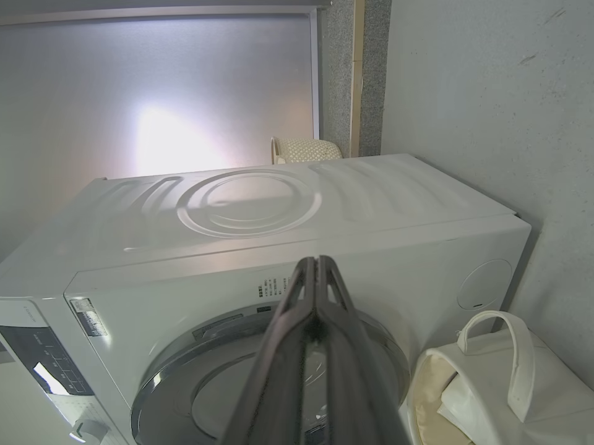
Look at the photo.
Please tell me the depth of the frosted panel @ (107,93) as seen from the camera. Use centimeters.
Close to 111.6 centimeters.

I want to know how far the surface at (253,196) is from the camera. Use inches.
About 23.4 inches.

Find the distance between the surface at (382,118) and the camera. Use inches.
About 41.1 inches.

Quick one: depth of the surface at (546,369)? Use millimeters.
Estimated at 440 millimeters.

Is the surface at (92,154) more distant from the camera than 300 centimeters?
no

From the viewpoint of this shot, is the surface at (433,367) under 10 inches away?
no

